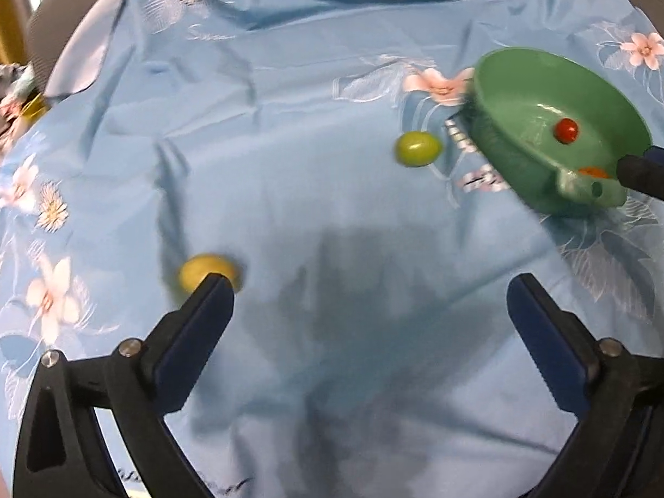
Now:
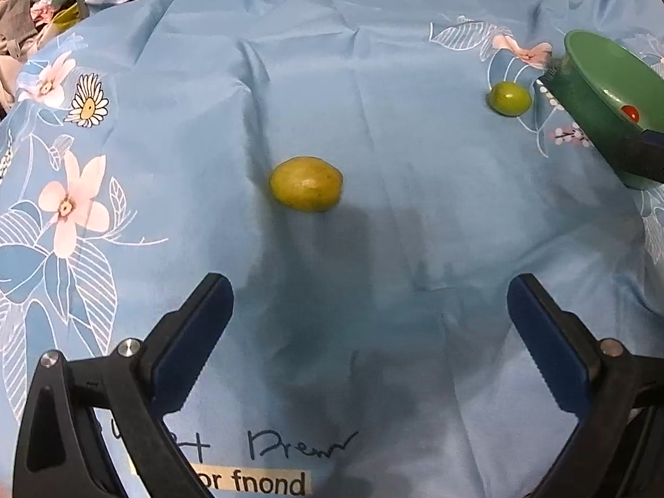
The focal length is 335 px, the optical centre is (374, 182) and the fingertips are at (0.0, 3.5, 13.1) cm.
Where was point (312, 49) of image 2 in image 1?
[222, 133]
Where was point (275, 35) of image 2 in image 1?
[189, 126]
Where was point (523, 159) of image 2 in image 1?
[430, 215]
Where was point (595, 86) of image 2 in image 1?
[499, 121]
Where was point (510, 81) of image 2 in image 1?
[417, 128]
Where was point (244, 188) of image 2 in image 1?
[159, 288]
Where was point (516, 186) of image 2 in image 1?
[424, 246]
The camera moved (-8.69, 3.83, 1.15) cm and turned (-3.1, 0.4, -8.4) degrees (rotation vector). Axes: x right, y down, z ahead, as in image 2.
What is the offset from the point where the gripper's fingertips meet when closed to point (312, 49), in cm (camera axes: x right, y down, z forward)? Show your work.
In image 1: (222, 133)
Lens distortion: too large to triangulate
Depth by eye ≈ 29.5 cm
Right of the camera ≈ -5.8 cm
Down from the camera ≈ -12.6 cm
From the fingertips = (right, down, depth) - fingertips = (-5.8, -12.6, 29.5) - (0.0, 3.5, 13.1) = (-5.8, -16.1, 16.4) cm
Between the fingers? no
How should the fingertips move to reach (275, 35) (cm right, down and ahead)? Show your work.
In image 1: (189, 126)
Lens distortion: too large to triangulate
Depth by eye ≈ 28.2 cm
Right of the camera ≈ -9.2 cm
Down from the camera ≈ -13.7 cm
From the fingertips = (right, down, depth) - fingertips = (-9.2, -13.7, 28.2) - (0.0, 3.5, 13.1) = (-9.2, -17.2, 15.1) cm
Between the fingers? no
